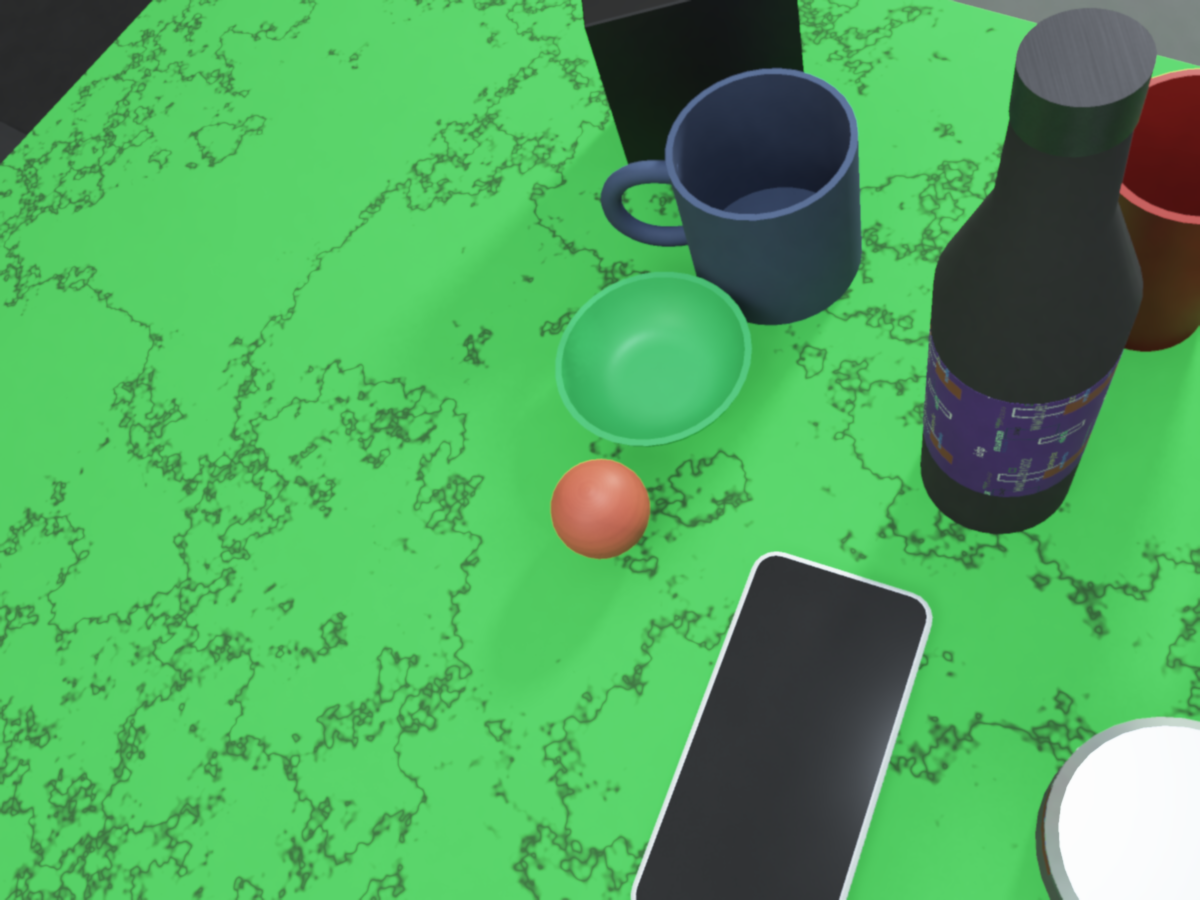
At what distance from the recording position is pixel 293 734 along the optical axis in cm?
47.1

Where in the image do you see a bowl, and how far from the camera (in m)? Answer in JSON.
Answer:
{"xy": [653, 359], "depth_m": 0.505}

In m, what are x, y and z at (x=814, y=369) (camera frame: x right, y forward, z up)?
(0.098, 0.487, 0.037)

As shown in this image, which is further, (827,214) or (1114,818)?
(827,214)

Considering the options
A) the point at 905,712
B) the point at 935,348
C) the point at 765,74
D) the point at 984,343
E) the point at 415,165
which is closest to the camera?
the point at 984,343

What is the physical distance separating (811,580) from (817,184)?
19.9cm

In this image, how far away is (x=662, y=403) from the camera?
494mm

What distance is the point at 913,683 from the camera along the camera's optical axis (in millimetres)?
415

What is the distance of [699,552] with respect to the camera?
1.518 ft

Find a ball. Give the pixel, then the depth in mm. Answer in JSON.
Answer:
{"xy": [600, 509], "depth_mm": 437}

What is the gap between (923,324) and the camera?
0.48 metres

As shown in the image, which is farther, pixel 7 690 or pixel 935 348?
pixel 7 690

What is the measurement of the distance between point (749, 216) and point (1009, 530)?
16.5 cm

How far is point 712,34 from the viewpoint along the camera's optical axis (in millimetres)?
487

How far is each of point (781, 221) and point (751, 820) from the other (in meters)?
0.23

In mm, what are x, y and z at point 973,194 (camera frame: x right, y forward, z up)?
(177, 507, 121)

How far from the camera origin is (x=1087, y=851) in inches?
13.76

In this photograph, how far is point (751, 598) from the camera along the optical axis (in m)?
0.44
